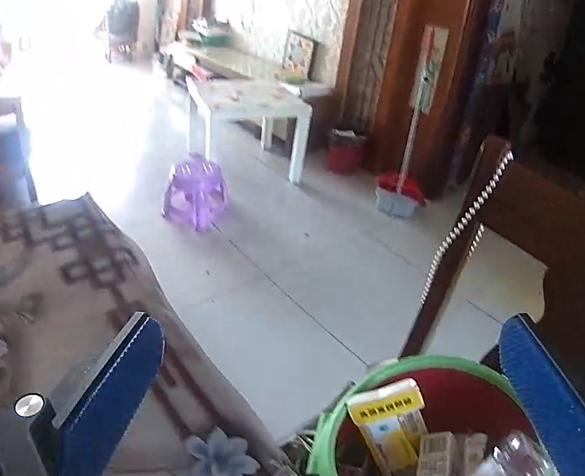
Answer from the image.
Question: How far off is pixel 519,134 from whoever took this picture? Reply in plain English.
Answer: From where the picture was taken, pixel 519,134 is about 2.92 m away.

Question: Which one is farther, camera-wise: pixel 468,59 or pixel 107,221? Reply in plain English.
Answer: Between pixel 468,59 and pixel 107,221, the more distant from the lens is pixel 468,59.

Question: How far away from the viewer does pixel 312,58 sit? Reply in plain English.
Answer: The camera's distance to pixel 312,58 comes out to 2.67 m.

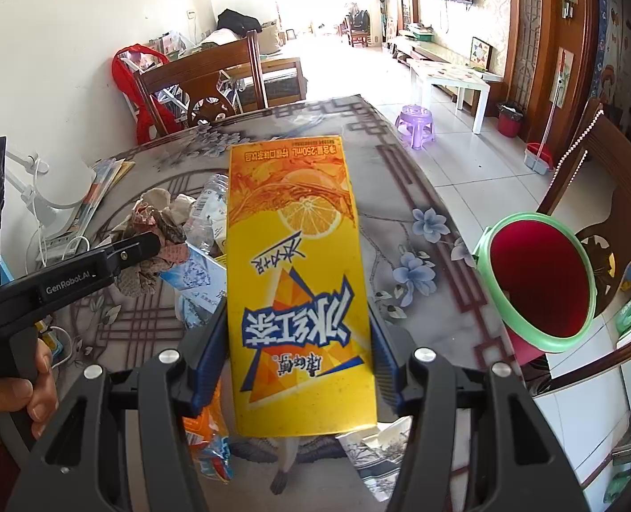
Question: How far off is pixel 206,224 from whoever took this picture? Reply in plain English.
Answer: From where the picture was taken, pixel 206,224 is about 0.35 m away.

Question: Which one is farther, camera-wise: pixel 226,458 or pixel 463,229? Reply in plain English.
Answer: Between pixel 226,458 and pixel 463,229, the more distant from the lens is pixel 463,229.

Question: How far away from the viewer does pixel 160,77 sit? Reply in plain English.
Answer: The camera's distance to pixel 160,77 comes out to 0.62 m.

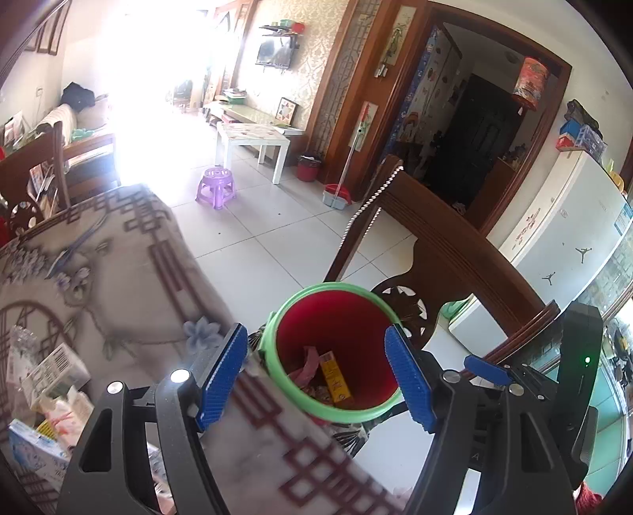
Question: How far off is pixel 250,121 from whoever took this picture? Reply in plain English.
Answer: From where the picture was taken, pixel 250,121 is about 2.32 m away.

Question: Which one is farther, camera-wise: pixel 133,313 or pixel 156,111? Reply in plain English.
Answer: Between pixel 133,313 and pixel 156,111, the more distant from the lens is pixel 156,111.

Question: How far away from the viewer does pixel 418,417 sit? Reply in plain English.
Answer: The camera's distance to pixel 418,417 comes out to 0.07 m.

